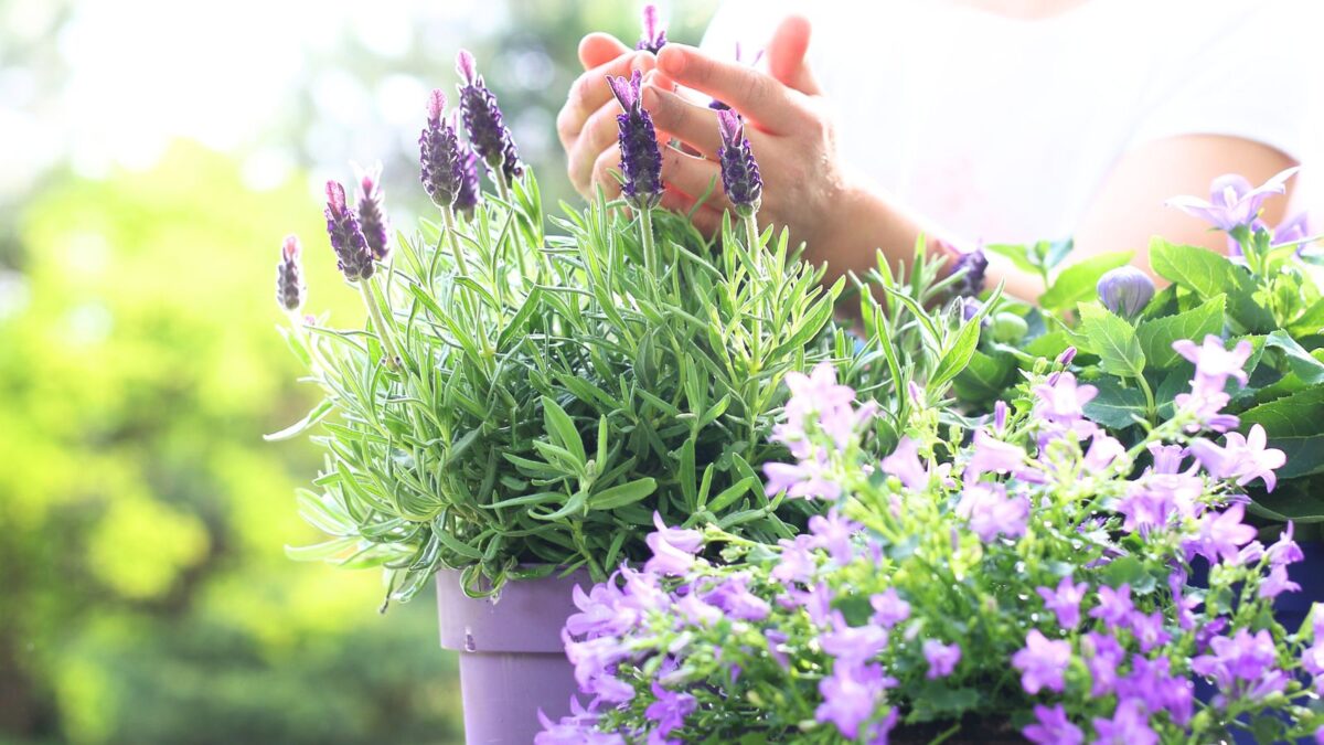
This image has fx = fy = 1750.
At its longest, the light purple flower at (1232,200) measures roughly 2.2in.
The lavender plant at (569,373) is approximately 11.1in in width.
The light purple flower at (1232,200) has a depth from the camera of 29.3in.
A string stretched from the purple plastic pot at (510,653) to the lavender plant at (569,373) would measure 4.7in.
